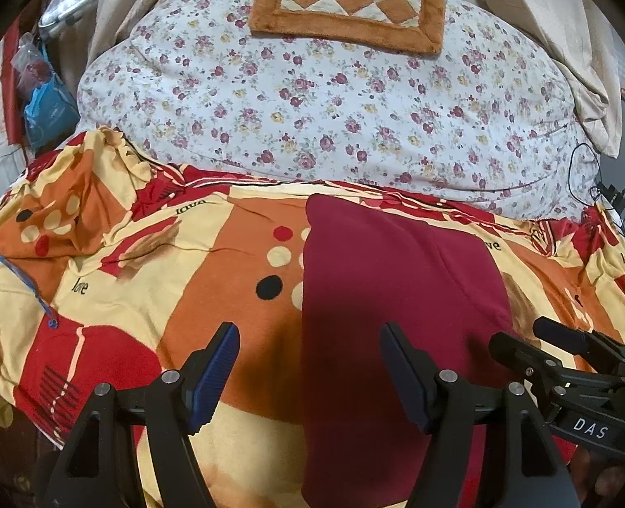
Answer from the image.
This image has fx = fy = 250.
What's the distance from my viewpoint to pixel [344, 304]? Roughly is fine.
0.18 metres
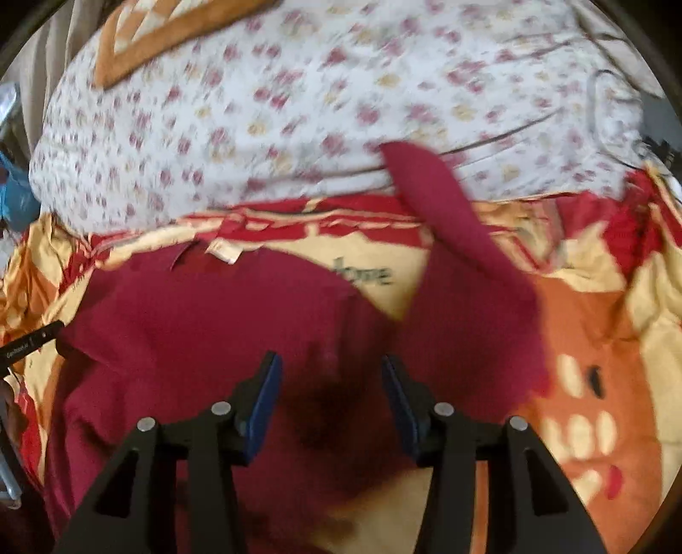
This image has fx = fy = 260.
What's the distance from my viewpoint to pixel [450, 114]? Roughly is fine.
0.24 metres
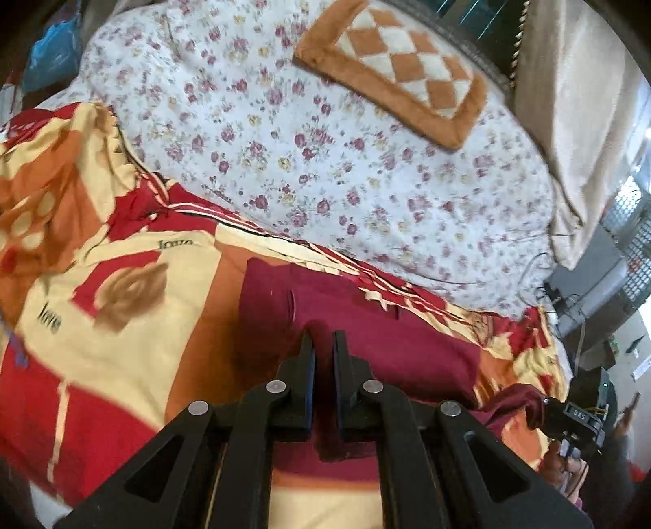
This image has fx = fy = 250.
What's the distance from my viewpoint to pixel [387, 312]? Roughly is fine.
0.43 metres
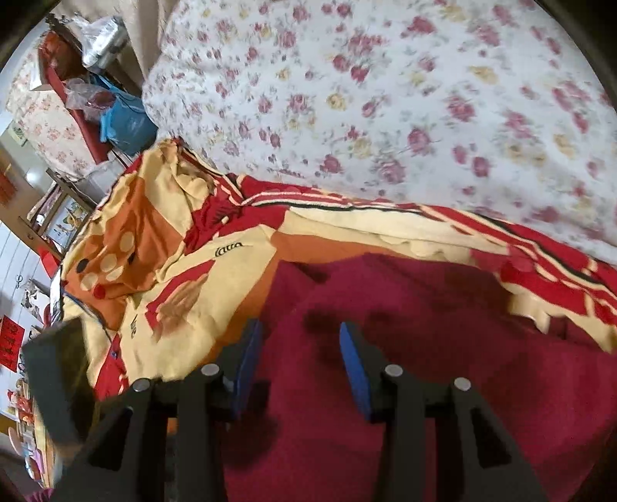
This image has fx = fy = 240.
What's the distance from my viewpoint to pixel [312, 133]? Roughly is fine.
0.26 metres
